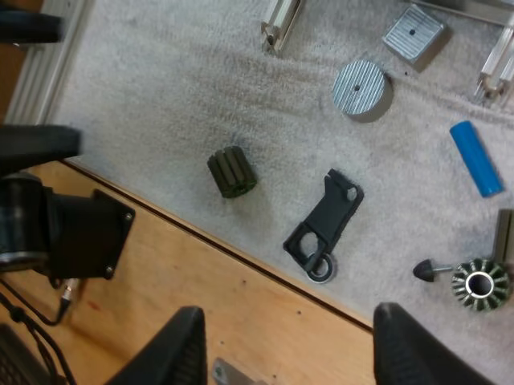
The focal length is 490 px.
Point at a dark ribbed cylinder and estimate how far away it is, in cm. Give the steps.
Location: (233, 172)
Opposite edges: (220, 149), (243, 194)
Apparent span = sqrt((243 - 220)^2 + (194 - 149)^2) = 51 px
Real span: about 5.2 cm
Distance = focal length * real span / apparent span = 490 * 5.2 / 51 = 50.0 cm
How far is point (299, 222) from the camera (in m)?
0.488
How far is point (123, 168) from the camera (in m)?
0.620
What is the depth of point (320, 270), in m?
0.466
